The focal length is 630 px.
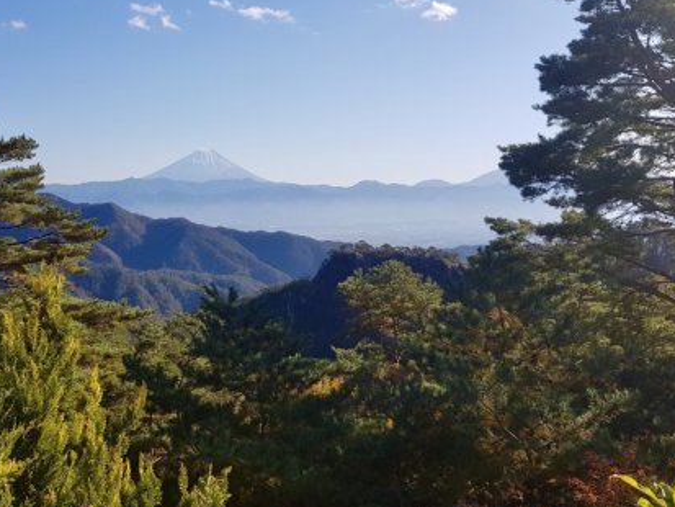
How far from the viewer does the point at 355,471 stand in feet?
41.6

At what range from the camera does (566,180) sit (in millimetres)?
15745

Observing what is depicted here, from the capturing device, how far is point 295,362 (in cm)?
1449

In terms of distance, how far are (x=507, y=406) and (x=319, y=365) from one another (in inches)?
180

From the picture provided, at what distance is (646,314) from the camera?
53.6 feet

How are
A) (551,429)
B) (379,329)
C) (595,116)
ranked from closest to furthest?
(551,429)
(595,116)
(379,329)

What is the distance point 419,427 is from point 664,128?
9210mm

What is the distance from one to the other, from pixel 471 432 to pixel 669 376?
14.1 ft

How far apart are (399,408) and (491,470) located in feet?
6.91

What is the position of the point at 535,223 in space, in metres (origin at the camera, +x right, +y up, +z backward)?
(5.19, 0.80, -17.37)

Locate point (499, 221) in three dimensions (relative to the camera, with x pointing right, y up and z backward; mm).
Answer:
(4182, 834, -17042)

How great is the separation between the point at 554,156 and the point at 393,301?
10266mm

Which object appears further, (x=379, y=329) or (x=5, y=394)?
(x=379, y=329)

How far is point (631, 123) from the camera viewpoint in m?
14.9

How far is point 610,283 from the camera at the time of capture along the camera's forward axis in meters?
15.7

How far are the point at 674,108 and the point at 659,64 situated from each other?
109cm

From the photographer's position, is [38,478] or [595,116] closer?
[38,478]

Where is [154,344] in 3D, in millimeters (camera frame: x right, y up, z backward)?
(-8123, -4024, -27144)

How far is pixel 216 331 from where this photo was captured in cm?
1427

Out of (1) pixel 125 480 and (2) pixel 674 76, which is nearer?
(1) pixel 125 480

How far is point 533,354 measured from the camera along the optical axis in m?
15.5

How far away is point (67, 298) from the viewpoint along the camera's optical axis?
736 inches

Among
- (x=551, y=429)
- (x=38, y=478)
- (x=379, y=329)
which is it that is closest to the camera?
(x=38, y=478)
